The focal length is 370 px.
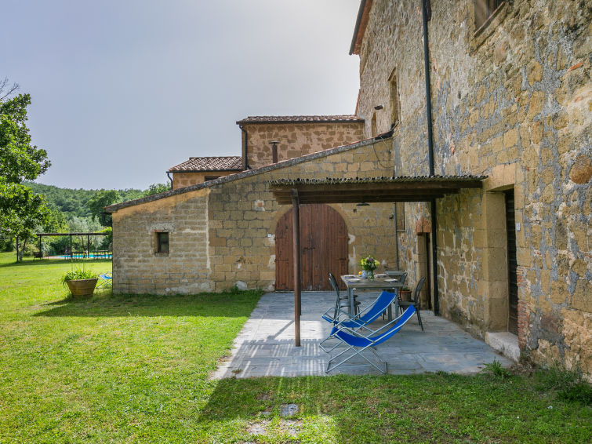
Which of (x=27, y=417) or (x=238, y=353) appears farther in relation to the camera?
(x=238, y=353)

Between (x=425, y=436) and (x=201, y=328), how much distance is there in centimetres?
447

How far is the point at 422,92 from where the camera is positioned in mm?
7379

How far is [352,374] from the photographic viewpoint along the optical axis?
169 inches

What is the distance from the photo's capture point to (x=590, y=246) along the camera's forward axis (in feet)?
11.1

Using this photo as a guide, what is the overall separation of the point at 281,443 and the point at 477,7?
19.8ft

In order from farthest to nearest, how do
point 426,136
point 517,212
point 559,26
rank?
point 426,136
point 517,212
point 559,26

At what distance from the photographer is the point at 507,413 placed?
10.7 ft

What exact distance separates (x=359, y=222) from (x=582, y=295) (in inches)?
281

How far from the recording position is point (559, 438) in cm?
283

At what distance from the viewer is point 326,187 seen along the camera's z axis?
16.9 ft

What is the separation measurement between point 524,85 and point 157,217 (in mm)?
8909

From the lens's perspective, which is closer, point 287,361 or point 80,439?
point 80,439

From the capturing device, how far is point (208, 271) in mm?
10227

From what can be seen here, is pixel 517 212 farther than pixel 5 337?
No

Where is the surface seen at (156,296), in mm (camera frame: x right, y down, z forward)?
(-3742, 2008, 9969)

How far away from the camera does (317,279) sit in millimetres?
10539

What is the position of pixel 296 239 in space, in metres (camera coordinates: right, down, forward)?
(0.01, 0.26, 5.46)

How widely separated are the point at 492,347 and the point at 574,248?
6.79ft

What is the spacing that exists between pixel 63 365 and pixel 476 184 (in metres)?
6.05

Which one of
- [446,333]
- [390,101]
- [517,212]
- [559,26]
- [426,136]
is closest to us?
[559,26]

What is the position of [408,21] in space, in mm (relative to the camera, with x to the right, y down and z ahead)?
(2436, -4323, 8023)

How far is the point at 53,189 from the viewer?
74125mm
